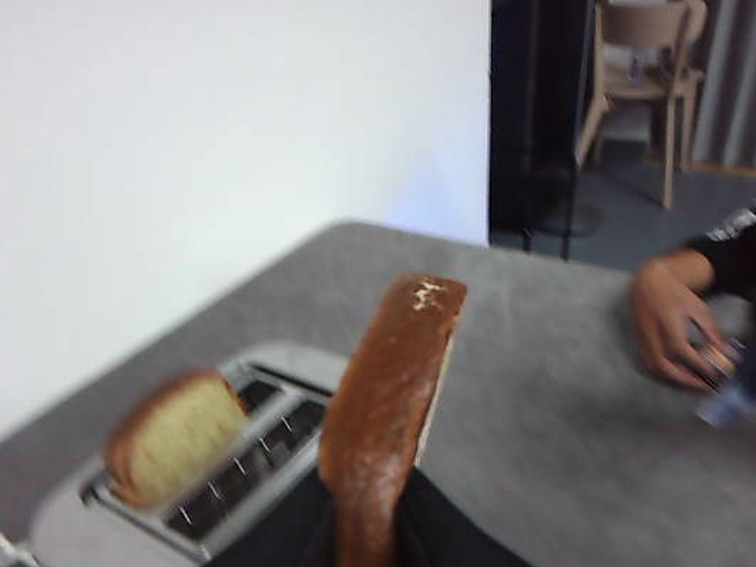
Question: Which way should the camera pan to bring the brown crust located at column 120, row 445 to the middle of the frame: right or left?
Answer: left

Question: If the hand sits mid-frame, which side of it, right or left, has more room to spare because of the brown crust?
Answer: right

